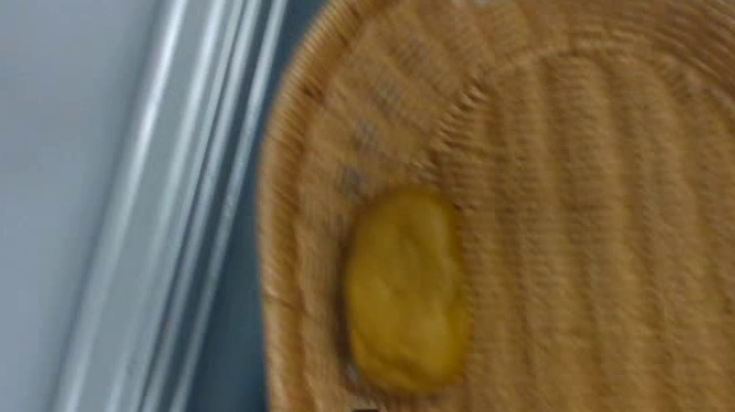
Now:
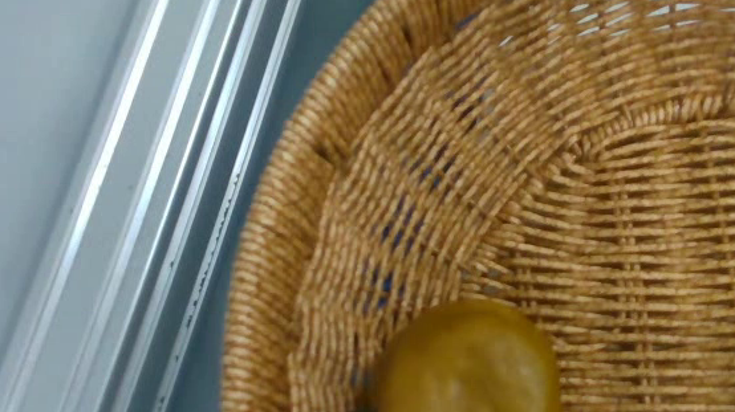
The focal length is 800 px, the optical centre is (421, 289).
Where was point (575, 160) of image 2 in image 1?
[477, 90]
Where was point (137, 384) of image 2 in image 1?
[190, 262]
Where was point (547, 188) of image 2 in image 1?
[459, 109]
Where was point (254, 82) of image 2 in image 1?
[261, 33]
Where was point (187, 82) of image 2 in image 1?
[212, 36]
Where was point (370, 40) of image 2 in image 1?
[331, 18]
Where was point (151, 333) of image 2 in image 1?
[198, 225]
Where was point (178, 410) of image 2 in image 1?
[220, 282]
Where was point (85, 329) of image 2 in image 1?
[151, 223]
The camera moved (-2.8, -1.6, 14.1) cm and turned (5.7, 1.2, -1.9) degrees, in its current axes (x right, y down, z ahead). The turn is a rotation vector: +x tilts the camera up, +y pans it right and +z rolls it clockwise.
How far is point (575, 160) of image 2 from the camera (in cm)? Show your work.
In image 1: (477, 90)
Lens distortion: small
Corrected for the turn = (477, 90) rotated by (-5.7, -1.2, 1.9) degrees = (464, 175)
Parallax in x = 464 - 575 = -111 px
Pixels from centre = 464 - 421 = 43 px
Depth = (focal length * move right - pixels from centre * move ahead) / parallax = (800 * (-2.8) - 43 * 14.1) / (-111) = (-2240 - 606.3) / (-111) = -2846.3 / (-111) = 25.6 cm
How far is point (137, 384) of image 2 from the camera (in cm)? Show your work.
In image 1: (190, 262)
Lens distortion: small
Corrected for the turn = (190, 262) rotated by (-5.7, -1.2, 1.9) degrees = (171, 334)
Parallax in y = 334 - 384 = -50 px
Pixels from centre = 334 - 289 = 45 px
Depth = (focal length * move down - pixels from centre * move ahead) / parallax = (800 * (-1.6) - 45 * 14.1) / (-50) = (-1280 - 634.5) / (-50) = -1914.5 / (-50) = 38.3 cm
